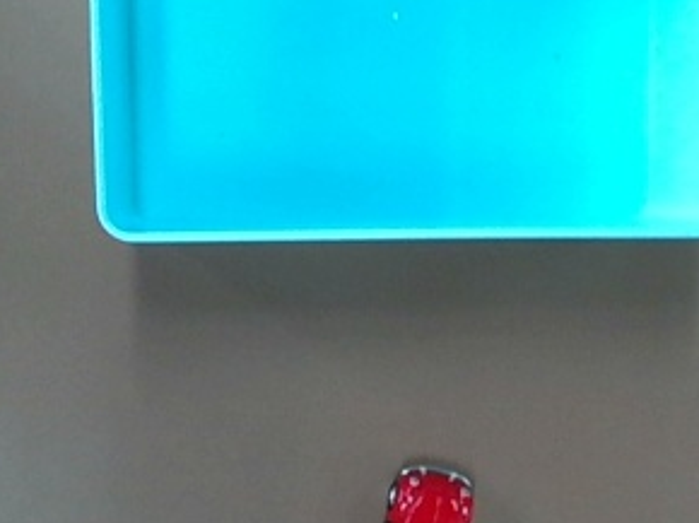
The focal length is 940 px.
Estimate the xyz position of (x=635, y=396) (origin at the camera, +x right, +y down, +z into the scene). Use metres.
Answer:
(0.169, 0.080, 0.555)

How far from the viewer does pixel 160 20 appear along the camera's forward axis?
1.598 feet

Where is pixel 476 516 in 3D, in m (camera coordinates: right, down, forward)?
(0.073, 0.149, 0.536)

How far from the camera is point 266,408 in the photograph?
51.1cm

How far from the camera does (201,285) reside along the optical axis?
1.644 ft

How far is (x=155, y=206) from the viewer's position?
487mm

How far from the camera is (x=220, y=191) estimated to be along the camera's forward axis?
497 millimetres

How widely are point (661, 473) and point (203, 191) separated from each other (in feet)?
1.04

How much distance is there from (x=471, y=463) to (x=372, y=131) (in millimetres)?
197

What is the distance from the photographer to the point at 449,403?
1.746 ft

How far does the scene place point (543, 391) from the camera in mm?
543

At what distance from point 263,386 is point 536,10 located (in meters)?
0.26

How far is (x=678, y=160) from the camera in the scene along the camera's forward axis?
0.51m

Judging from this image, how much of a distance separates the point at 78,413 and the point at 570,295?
0.28 meters

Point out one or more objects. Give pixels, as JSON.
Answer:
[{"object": "box", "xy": [432, 220]}]
